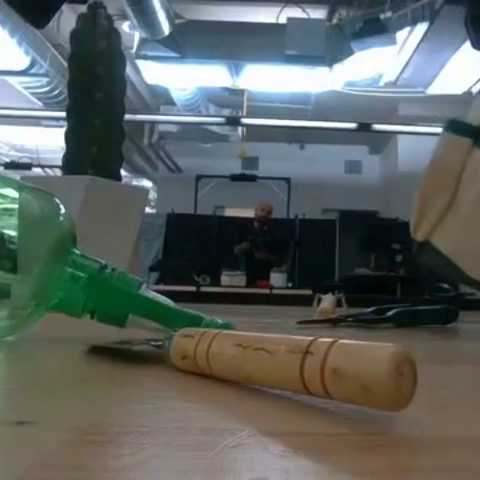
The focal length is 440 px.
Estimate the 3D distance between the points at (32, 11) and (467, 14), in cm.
40.2
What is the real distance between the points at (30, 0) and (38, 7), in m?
0.008
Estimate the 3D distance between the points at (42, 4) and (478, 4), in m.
0.40
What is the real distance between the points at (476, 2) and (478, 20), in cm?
1.6
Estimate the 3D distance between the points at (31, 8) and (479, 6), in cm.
41.1
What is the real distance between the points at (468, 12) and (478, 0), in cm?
1.2
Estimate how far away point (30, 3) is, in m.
0.39
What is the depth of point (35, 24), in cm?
38.9
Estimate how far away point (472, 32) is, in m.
0.42
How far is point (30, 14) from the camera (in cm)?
37.8
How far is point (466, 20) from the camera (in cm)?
41.2
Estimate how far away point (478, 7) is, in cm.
40.3
